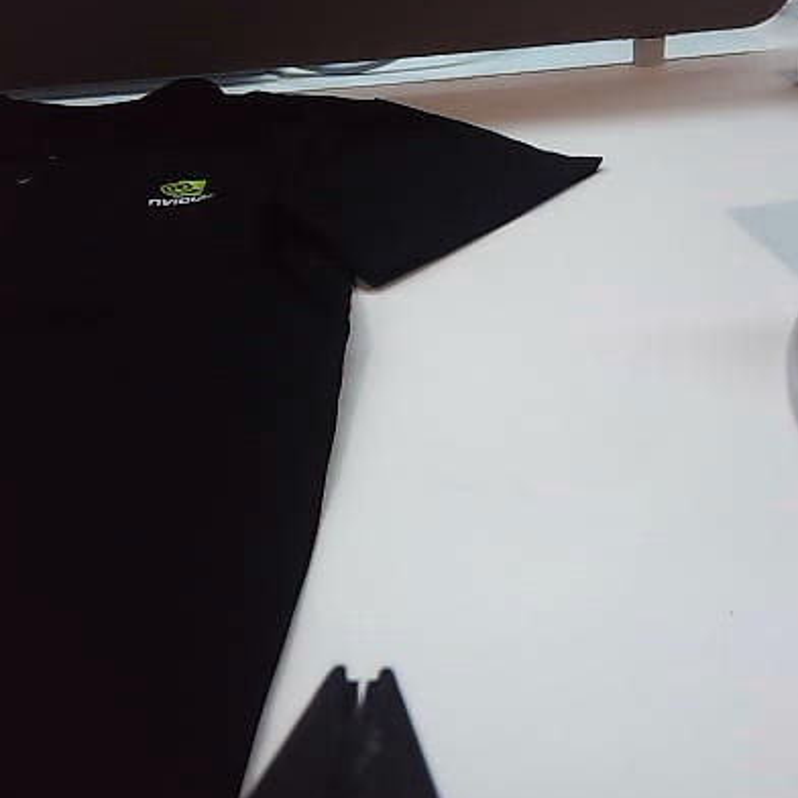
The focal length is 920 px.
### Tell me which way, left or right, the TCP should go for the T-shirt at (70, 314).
left

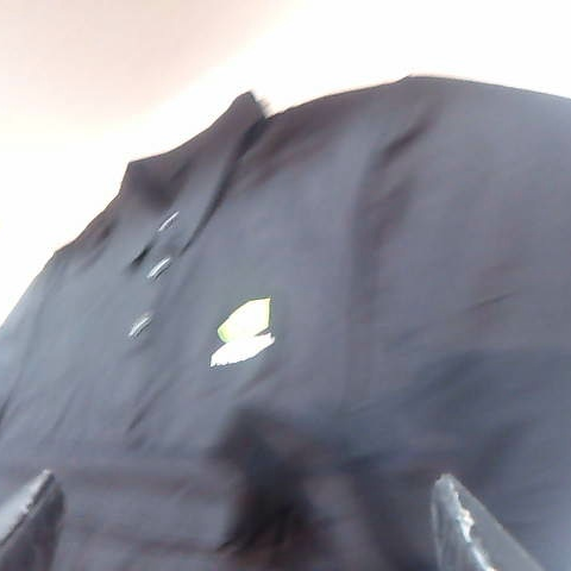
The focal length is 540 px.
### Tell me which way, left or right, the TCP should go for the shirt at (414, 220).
right

